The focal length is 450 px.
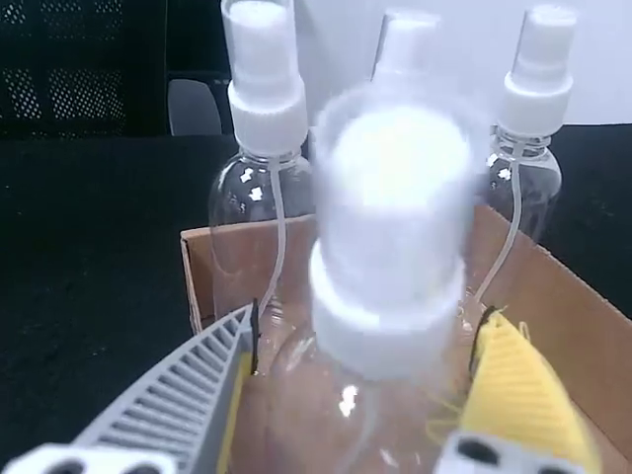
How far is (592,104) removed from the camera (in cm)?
68.5

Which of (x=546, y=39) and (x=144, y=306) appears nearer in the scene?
(x=546, y=39)

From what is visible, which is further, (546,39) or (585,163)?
(585,163)

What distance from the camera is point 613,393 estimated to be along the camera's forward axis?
0.175 m

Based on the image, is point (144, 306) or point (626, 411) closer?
point (626, 411)

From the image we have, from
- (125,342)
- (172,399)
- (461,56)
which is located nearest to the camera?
(172,399)

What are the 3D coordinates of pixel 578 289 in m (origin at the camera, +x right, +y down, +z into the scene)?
(0.112, 0.023, 0.184)

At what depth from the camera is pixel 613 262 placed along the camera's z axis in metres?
0.308

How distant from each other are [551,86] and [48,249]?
268 mm

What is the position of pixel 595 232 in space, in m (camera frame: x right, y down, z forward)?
(0.218, 0.000, 0.336)

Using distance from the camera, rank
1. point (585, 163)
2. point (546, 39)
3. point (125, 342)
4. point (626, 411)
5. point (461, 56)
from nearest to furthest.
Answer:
point (546, 39)
point (626, 411)
point (125, 342)
point (585, 163)
point (461, 56)

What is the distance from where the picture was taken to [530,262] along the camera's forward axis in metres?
0.201

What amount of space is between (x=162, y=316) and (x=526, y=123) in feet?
0.617

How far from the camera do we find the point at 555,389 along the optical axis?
0.093 m

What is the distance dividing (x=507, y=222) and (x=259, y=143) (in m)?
0.105

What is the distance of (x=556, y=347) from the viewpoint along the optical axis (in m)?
0.197

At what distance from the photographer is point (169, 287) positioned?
0.252 metres

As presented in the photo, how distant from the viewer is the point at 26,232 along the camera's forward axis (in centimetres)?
27.9

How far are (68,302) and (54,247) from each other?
5.1 centimetres

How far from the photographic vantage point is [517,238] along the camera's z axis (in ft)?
0.598

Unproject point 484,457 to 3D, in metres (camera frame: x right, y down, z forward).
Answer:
(0.029, 0.036, 0.072)

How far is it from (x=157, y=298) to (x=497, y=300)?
0.572ft

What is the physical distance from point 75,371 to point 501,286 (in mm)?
197
